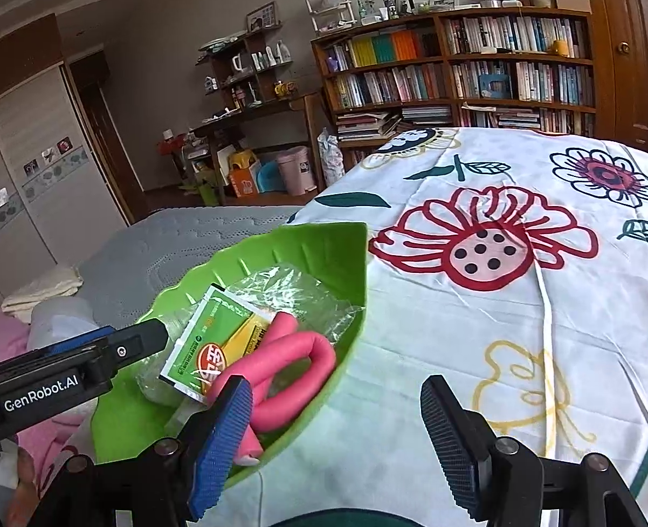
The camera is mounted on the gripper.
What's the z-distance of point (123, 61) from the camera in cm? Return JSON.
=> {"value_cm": 309.0}
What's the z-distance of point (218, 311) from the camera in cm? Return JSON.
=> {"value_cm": 18.4}
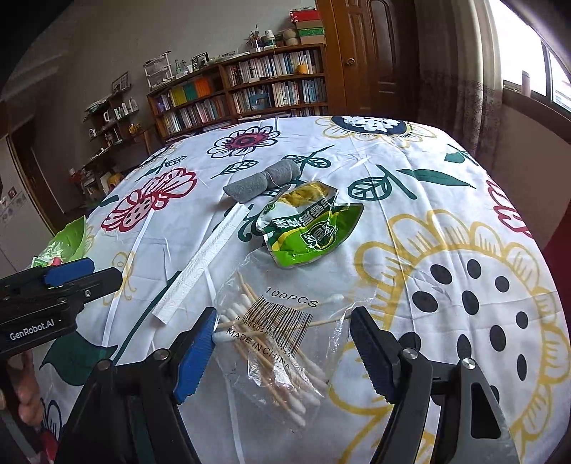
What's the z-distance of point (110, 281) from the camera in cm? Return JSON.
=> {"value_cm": 12.7}
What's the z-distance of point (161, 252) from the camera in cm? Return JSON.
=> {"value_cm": 20.7}
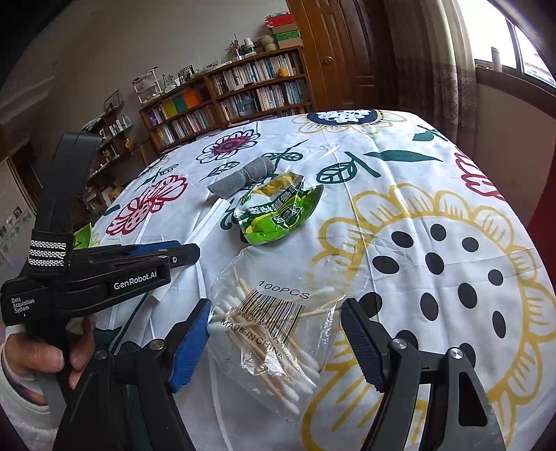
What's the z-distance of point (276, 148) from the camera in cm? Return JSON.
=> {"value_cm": 33.2}
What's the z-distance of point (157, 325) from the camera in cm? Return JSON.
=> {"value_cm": 15.7}
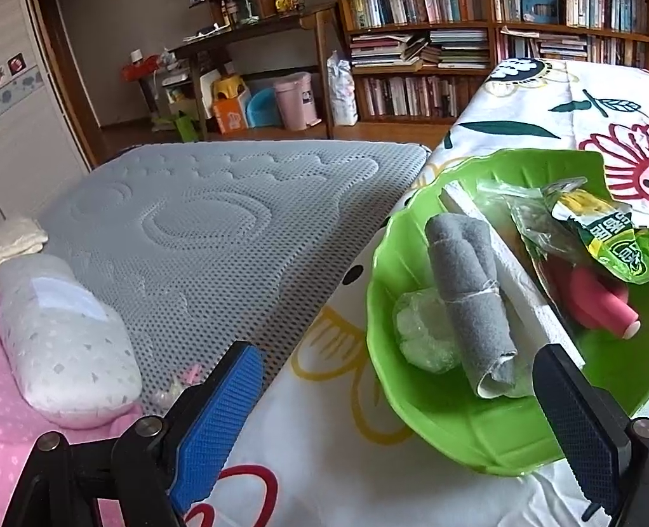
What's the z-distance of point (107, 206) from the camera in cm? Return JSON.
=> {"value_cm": 133.5}
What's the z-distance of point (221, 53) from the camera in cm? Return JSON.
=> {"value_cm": 260.7}
